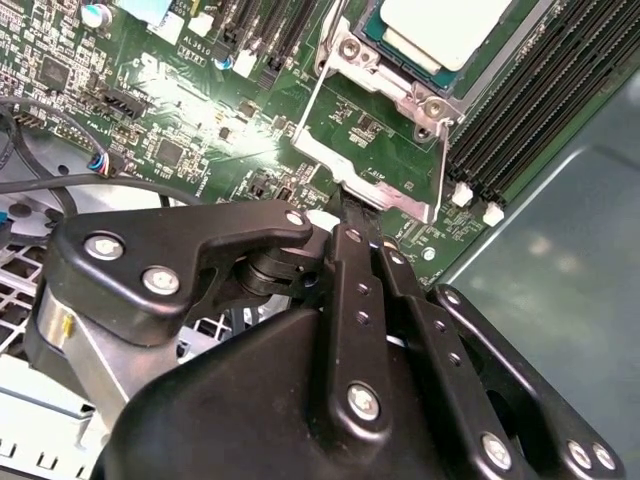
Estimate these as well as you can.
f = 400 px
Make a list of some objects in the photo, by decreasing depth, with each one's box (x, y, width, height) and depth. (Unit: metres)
- black cable: [10, 232, 39, 15]; 0.207 m
- black cable: [13, 128, 65, 88]; 0.197 m
- black memory slot: [450, 1, 140, 169]; 0.185 m
- green motherboard: [0, 0, 639, 286]; 0.183 m
- black cable: [0, 96, 107, 59]; 0.177 m
- black memory slot: [471, 1, 143, 184]; 0.172 m
- black memory slot: [476, 2, 163, 185]; 0.172 m
- black memory slot: [493, 25, 147, 170]; 0.170 m
- black expansion slot: [448, 0, 192, 205]; 0.169 m
- black expansion slot: [258, 0, 59, 90]; 0.166 m
- black memory slot: [255, 0, 35, 56]; 0.166 m
- black expansion slot: [212, 0, 50, 61]; 0.157 m

